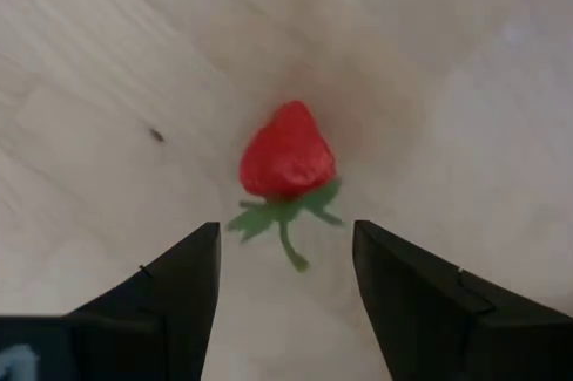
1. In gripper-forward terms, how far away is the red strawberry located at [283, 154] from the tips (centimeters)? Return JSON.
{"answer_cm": 2.1}
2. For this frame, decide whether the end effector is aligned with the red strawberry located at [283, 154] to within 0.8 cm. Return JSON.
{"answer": false}
